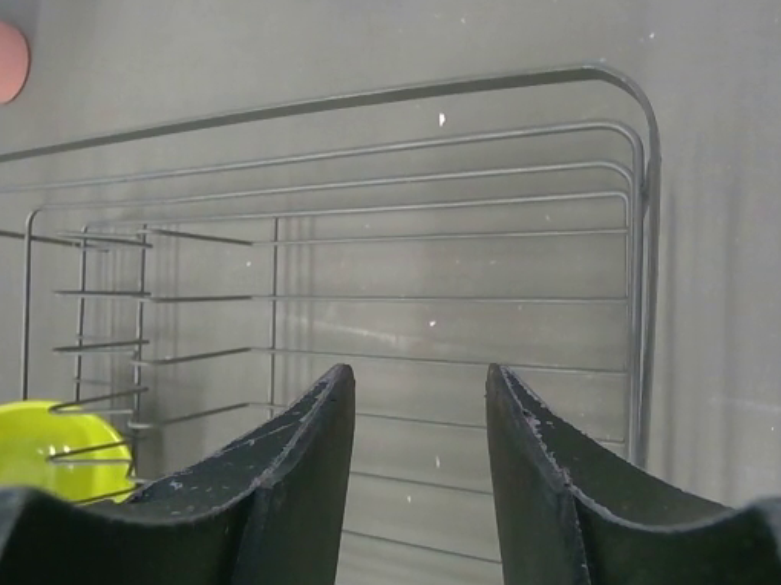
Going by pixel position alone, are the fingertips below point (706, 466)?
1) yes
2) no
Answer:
2) no
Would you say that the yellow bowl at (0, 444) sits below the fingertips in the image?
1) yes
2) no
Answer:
1) yes
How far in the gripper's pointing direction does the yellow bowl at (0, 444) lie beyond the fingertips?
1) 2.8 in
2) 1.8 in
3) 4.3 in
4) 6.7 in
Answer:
1) 2.8 in
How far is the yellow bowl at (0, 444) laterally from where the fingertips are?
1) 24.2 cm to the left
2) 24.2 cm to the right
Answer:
1) 24.2 cm to the left
